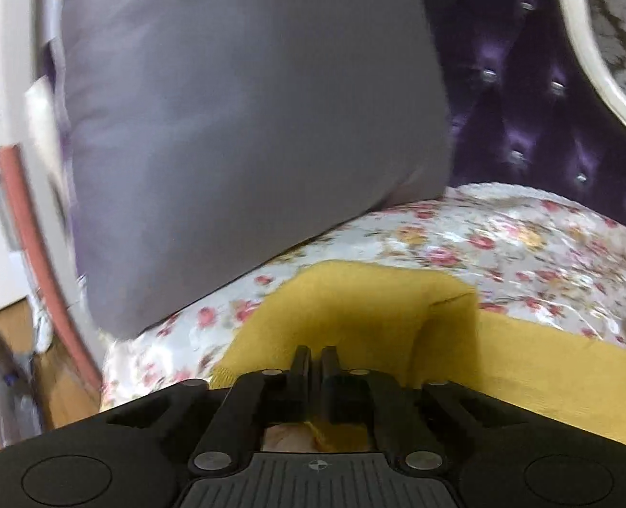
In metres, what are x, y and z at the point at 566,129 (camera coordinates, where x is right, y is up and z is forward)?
(0.329, 0.167, 0.359)

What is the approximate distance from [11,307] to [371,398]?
0.96 metres

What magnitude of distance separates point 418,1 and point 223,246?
0.30 meters

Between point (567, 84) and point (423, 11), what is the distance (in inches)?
9.30

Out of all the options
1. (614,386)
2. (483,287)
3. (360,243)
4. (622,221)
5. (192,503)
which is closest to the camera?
(192,503)

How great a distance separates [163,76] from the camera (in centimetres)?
15.4

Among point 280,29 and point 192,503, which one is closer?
point 192,503

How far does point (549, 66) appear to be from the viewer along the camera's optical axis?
34.4 cm

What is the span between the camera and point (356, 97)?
0.23 metres

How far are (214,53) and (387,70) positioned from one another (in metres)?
0.14

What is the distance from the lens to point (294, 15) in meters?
0.18

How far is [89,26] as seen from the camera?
0.445 feet

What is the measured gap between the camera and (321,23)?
19.7 centimetres

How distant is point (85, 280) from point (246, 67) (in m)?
0.14

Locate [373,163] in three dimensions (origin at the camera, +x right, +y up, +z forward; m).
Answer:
(0.043, 0.066, 0.250)

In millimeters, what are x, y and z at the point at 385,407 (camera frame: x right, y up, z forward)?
(18, -37, 80)

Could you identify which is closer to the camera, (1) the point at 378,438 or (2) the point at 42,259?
(1) the point at 378,438

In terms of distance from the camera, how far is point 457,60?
0.38m

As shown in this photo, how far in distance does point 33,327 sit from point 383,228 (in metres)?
0.78

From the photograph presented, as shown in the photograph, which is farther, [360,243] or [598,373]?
[360,243]

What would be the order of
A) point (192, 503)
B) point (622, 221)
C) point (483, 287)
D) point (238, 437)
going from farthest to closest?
point (622, 221) → point (483, 287) → point (238, 437) → point (192, 503)

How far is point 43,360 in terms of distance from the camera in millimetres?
567

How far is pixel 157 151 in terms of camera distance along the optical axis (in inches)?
6.23
